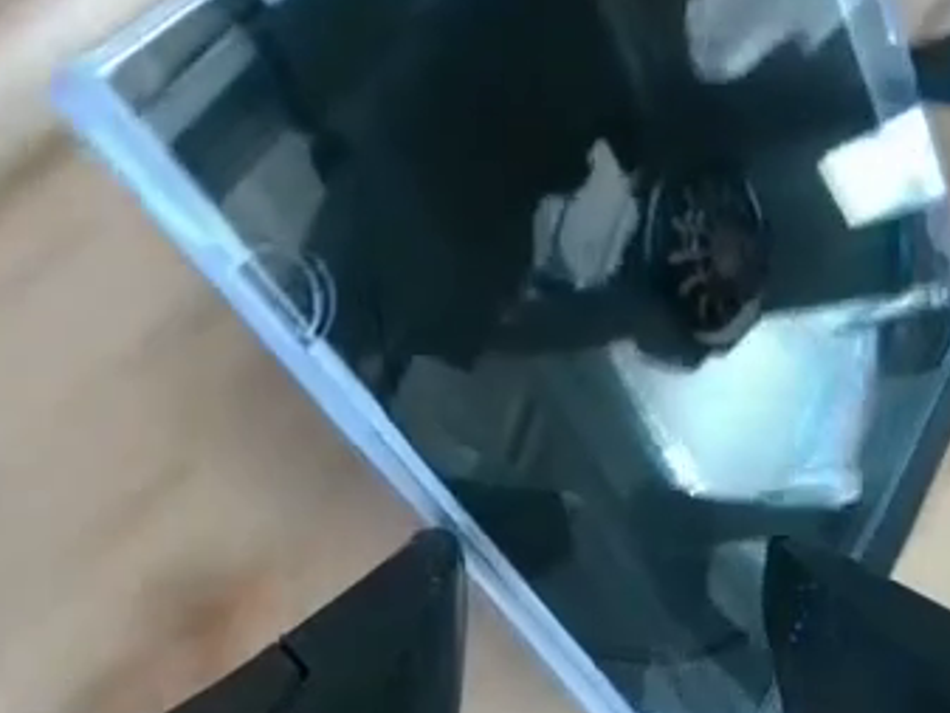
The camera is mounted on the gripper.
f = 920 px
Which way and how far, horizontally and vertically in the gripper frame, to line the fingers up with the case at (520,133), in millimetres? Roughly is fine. 15 mm to the left, then 49 mm up
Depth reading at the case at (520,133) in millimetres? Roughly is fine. 126 mm
